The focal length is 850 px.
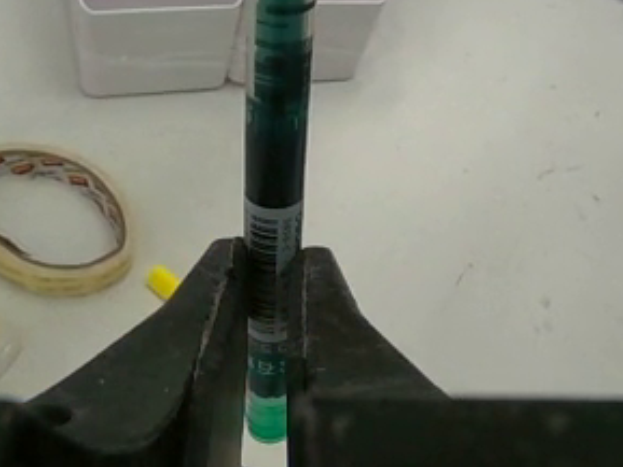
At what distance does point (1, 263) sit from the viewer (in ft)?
1.399

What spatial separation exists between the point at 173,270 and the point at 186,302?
350mm

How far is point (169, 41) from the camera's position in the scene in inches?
19.35

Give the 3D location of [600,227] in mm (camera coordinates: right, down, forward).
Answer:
(185, -5, 544)

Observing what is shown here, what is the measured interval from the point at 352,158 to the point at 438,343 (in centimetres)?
13.3

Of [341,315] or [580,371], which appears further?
[580,371]

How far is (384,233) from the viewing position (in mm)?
503

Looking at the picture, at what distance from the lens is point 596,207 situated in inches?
21.74

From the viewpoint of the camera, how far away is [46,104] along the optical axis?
0.504 metres

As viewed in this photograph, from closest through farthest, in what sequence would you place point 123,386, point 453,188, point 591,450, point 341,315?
point 591,450 → point 123,386 → point 341,315 → point 453,188

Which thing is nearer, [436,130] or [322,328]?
[322,328]

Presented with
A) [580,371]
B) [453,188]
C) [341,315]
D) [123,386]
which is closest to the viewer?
[123,386]

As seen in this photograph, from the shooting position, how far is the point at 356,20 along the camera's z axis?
0.524m

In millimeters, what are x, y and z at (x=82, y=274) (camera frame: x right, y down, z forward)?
(-115, 20, 426)

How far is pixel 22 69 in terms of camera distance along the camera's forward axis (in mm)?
516

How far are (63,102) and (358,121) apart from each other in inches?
7.35

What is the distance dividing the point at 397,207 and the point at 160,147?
0.148 metres

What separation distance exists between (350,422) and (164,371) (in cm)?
5.8

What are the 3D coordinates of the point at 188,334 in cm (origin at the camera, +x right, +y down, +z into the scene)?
(-1.5, 1.2, 10.1)

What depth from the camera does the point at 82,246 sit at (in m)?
0.453

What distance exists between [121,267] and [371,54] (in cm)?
25.1

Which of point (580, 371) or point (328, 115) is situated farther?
point (328, 115)

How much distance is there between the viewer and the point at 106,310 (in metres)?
0.436
